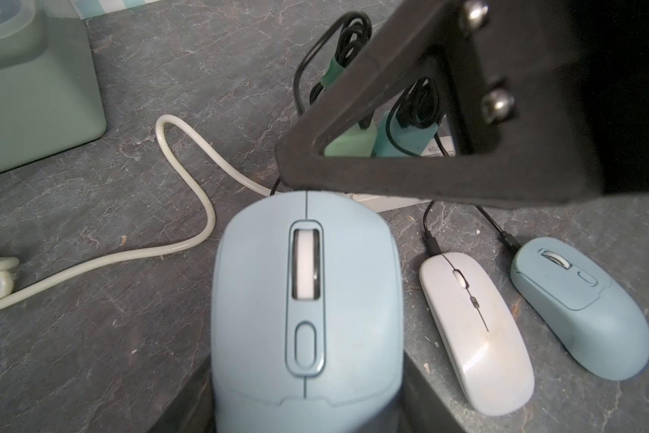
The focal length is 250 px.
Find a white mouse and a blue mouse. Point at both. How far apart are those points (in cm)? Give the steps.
White mouse: at (475, 334), depth ≈ 18.4 cm
Blue mouse: at (305, 315), depth ≈ 6.7 cm
Offset in the image plane ≈ 13.4 cm
Depth offset = 18.4 − 6.7 = 11.7 cm
Straight-line distance = √(offset in the image plane² + depth offset²) = √(13.4² + 11.7²) = 17.8 cm
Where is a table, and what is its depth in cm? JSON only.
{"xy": [77, 354], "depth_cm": 18.8}
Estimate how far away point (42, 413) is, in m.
0.174
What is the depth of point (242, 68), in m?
0.321
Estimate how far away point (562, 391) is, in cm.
19.3
